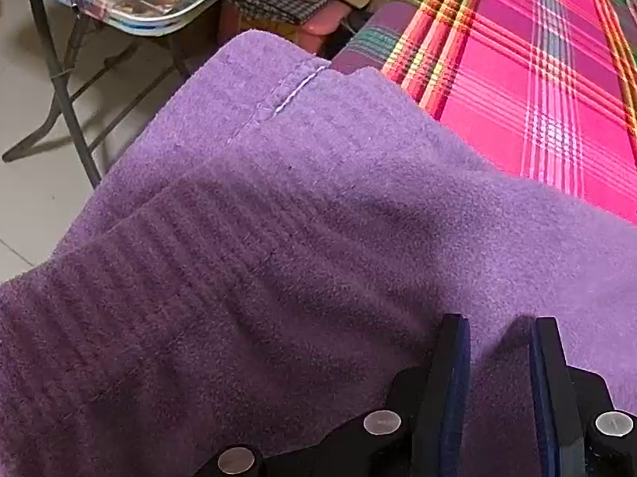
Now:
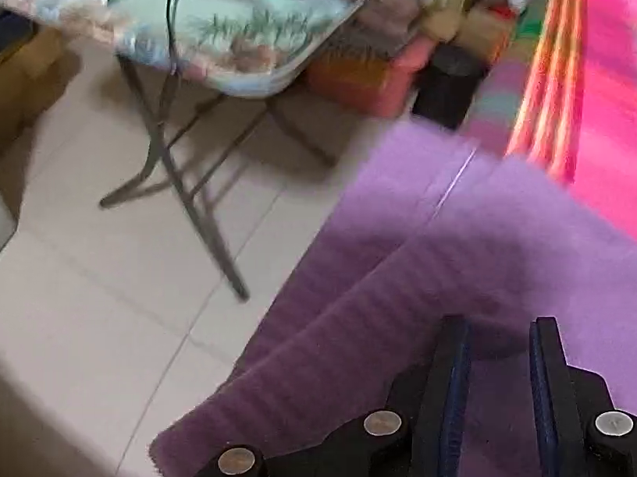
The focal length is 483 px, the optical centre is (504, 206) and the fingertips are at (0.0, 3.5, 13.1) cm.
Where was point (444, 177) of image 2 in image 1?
[287, 85]
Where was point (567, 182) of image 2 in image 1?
[436, 117]
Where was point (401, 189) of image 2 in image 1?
[238, 93]
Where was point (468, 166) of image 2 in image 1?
[315, 77]
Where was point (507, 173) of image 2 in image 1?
[357, 85]
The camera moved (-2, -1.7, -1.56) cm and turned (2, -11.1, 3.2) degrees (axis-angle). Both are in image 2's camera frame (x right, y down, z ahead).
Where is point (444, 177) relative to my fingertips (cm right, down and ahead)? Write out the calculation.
Same point in image 1: (287, 85)
Lens distortion: too large to triangulate
Estimated depth ≈ 14.3 cm
Right of the camera = (x − centre x) × depth / focal length = (444 − 504) × 14.3 / 483 = -1.8 cm
Down from the camera = (y − centre y) × depth / focal length = (177 − 206) × 14.3 / 483 = -0.9 cm
Offset = (right, down, depth) − fingertips = (-1.8, -0.9, 14.3) − (0.0, 3.5, 13.1) = (-1.8, -4.4, 1.2) cm
Between the fingers? no
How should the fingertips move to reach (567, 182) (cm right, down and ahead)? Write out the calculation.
Same point in image 1: (436, 117)
Lens distortion: small
Without the rotation = (436, 117) rotated by (-2, 11.1, -3.2) degrees = (526, 136)
Parallax in y = 136 − 182 = -46 px
Pixels from centre = 136 − 206 = -70 px
Depth = (focal length × move down − pixels from centre × move ahead) / parallax = (483 × (-1.7) − (-70) × (-1.56)) / (-46) = (-821.1 − 109.2) / (-46) = -930.3 / (-46) = 20.2 cm
Right of the camera = (x − centre x) × depth / focal length = (567 − 504) × 20.2 / 483 = 2.6 cm
Down from the camera = (y − centre y) × depth / focal length = (182 − 206) × 20.2 / 483 = -1.0 cm
Offset = (right, down, depth) − fingertips = (2.6, -1.0, 20.2) − (0.0, 3.5, 13.1) = (2.6, -4.5, 7.1) cm
Between the fingers? no
